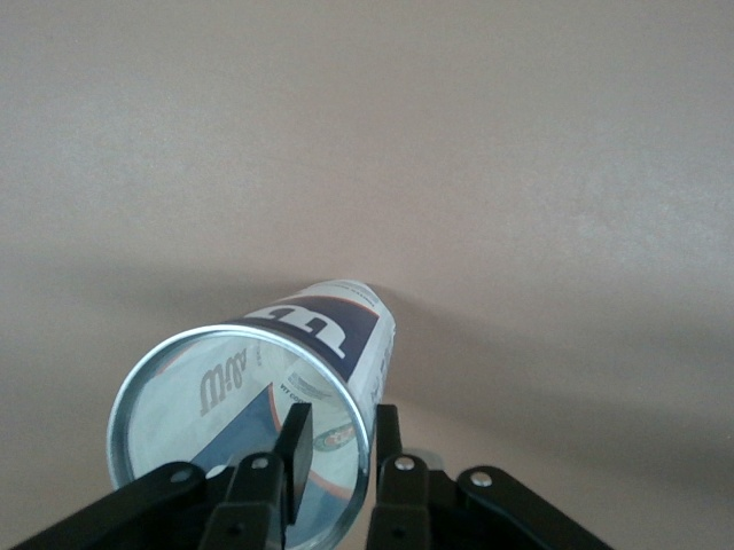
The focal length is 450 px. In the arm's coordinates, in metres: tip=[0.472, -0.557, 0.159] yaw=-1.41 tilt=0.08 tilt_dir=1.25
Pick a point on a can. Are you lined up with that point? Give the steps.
Can: at (208, 398)
Where the gripper would land: (373, 352)
Offset right in the image ≈ -0.055 m
Offset up in the image ≈ 0.015 m (measured in the arm's xy plane; from this camera angle, the point appears below the landing spot)
Image right, in the arm's axes = (cos(yaw), sin(yaw)) = (cos(-1.41), sin(-1.41)) = (0.160, -0.987)
Image up, in the arm's axes = (-sin(yaw), cos(yaw)) = (0.987, 0.160)
Move = offset right × image right + offset up × image up = -0.055 × (0.160, -0.987) + 0.015 × (0.987, 0.160) = (0.006, 0.057) m
Goal = tip + move = (0.472, -0.557) + (0.006, 0.057) = (0.478, -0.500) m
Length of the move = √(0.006² + 0.057²) = 0.057 m
Lined up (within 0.02 m)? 0.057 ≥ 0.02, so no
